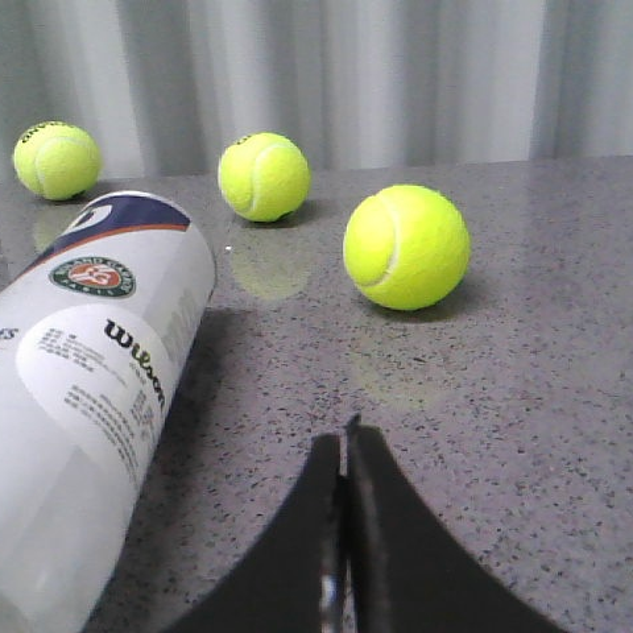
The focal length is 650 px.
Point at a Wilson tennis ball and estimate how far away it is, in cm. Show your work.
Position in the image: (57, 161)
Opposite edges: (18, 178), (93, 141)
Apparent size = √((93 − 18)² + (178 − 141)²) = 84 px
True size ≈ 6.8 cm
Depth = focal length × true size ÷ apparent size = 650 × 6.8 ÷ 84 = 52.6 cm
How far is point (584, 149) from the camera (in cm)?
65.5
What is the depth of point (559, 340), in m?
0.32
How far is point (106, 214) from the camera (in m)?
0.29
